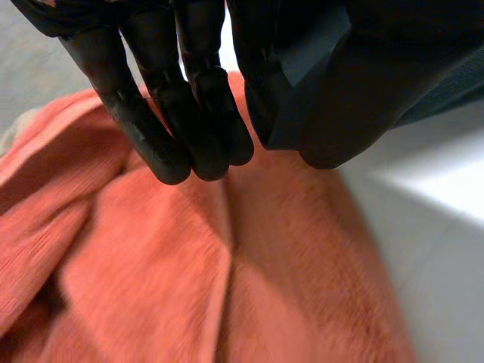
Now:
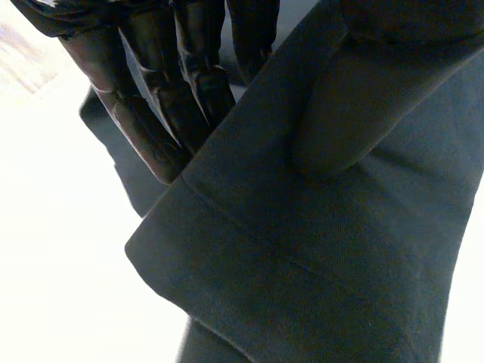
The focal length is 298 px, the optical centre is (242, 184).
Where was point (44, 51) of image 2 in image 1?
out of view
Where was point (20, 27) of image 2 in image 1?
out of view
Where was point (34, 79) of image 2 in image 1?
out of view
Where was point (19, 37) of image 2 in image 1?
out of view
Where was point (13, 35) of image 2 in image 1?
out of view
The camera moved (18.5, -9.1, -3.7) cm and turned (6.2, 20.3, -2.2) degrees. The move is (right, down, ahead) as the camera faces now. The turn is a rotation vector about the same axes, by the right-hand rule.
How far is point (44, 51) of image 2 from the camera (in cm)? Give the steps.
Match in image 1: out of view, so can't triangulate
Estimated depth ≈ 57.4 cm
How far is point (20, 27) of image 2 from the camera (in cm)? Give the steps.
Match in image 1: out of view, so can't triangulate
Estimated depth ≈ 53.8 cm
